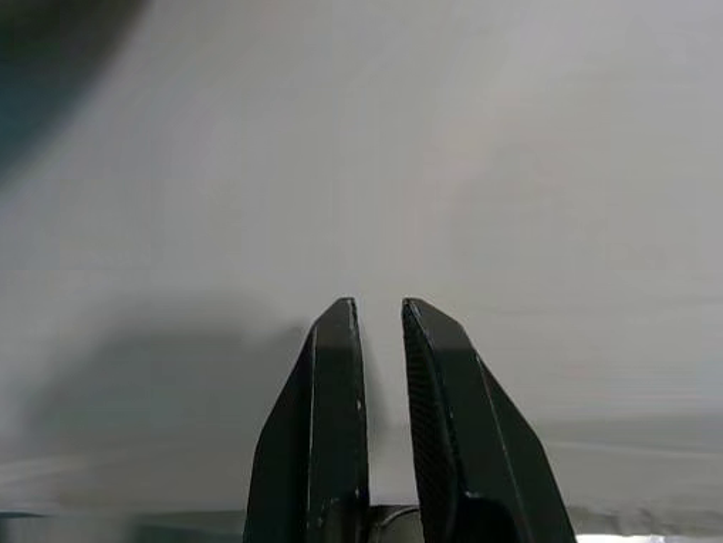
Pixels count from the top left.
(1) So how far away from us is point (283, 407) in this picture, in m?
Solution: Looks like 0.078 metres.
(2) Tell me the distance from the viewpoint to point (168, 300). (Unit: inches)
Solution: It's 5.2 inches away.
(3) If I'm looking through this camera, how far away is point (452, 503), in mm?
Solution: I'd estimate 68 millimetres.
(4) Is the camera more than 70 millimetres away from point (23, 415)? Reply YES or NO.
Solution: YES
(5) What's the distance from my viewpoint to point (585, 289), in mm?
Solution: I'd say 128 millimetres.
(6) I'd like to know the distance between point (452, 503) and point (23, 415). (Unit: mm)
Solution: Roughly 128 millimetres.
